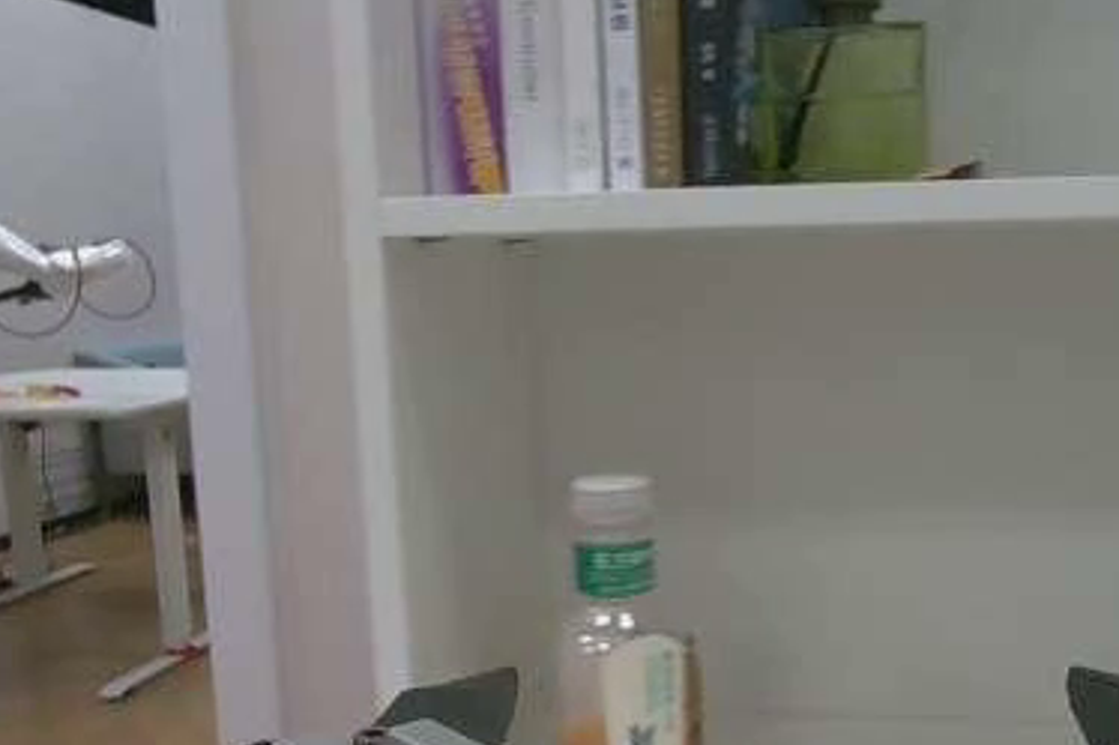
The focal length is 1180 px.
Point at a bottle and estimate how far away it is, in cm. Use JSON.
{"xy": [614, 552], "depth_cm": 58.8}
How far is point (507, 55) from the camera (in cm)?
59.3
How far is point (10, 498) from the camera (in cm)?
387.1
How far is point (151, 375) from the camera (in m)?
3.749
